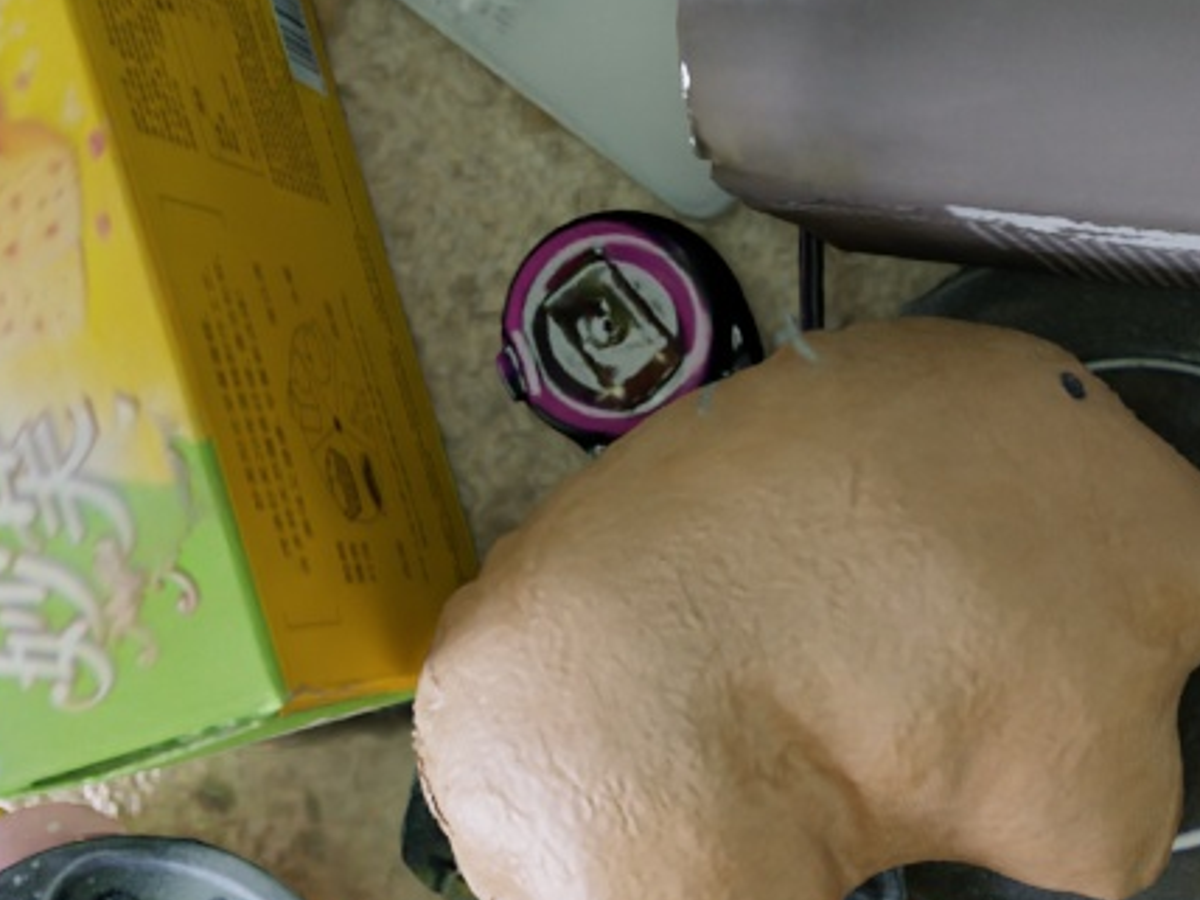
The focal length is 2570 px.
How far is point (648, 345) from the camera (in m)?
0.579
